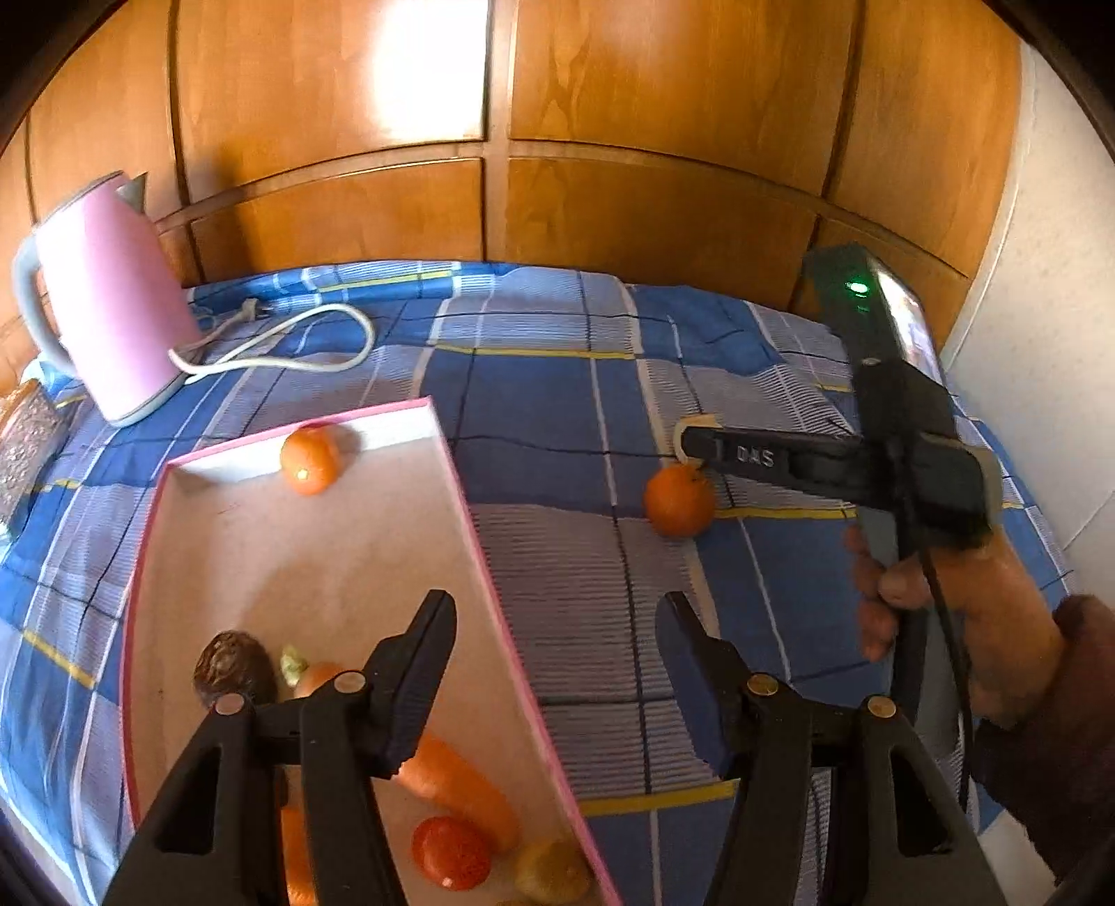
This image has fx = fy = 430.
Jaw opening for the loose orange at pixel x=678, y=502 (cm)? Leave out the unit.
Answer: 4.0
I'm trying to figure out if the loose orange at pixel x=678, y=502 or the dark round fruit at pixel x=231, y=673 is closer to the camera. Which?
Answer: dark round fruit
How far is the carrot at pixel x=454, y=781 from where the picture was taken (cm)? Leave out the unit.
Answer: 12.3
